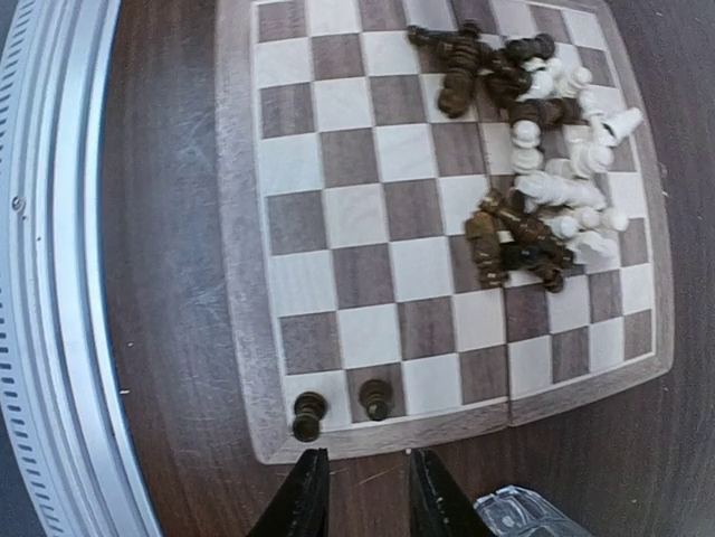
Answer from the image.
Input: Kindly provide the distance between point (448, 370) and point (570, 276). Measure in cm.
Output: 9.0 cm
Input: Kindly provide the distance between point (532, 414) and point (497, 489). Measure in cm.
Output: 7.3 cm
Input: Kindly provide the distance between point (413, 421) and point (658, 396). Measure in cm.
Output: 22.0 cm
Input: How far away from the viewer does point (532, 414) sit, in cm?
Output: 19.5 cm
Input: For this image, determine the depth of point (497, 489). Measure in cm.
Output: 22.0 cm
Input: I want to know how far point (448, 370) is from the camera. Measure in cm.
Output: 19.1 cm
